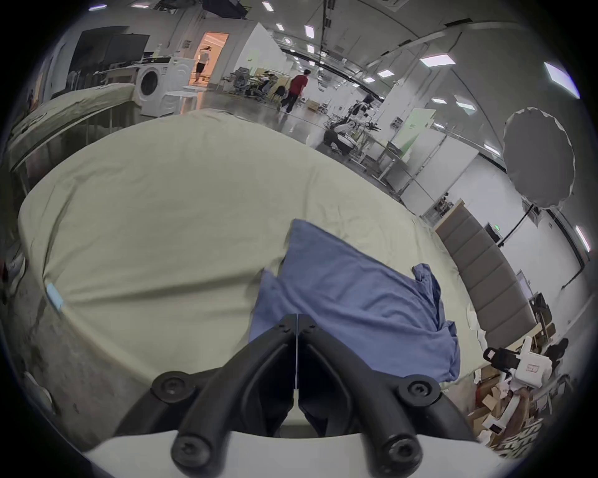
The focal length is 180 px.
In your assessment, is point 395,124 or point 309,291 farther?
point 395,124

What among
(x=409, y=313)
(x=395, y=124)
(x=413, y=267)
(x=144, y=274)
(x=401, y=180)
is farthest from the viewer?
(x=395, y=124)

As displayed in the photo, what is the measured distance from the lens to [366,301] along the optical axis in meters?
0.342

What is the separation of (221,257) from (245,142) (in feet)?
1.849

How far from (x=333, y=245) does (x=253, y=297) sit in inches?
9.09

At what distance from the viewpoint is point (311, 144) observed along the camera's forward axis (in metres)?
3.276

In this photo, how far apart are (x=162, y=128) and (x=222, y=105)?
12.884 ft

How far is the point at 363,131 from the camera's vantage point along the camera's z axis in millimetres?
3518

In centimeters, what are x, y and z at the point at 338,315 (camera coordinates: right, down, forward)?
(6.9, 13.2, 28.8)

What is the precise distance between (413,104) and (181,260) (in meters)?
6.897

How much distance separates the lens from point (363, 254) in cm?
44.8

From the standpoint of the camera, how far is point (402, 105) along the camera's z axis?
399.7cm

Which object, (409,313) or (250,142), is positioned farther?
(250,142)

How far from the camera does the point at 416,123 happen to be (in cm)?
283.7

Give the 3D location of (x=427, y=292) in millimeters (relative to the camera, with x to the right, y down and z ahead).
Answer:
(415, 172, 460)

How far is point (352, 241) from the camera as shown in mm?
471

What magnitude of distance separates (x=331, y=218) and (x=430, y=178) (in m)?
3.301

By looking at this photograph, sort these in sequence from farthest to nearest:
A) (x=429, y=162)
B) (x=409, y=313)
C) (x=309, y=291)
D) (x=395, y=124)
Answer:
(x=395, y=124)
(x=429, y=162)
(x=409, y=313)
(x=309, y=291)

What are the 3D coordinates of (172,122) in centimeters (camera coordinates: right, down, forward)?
(-53.6, -49.7, 51.4)

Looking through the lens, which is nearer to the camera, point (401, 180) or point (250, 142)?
point (250, 142)

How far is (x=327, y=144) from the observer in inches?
142.27

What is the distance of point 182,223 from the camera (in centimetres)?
26.2

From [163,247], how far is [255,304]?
165 mm
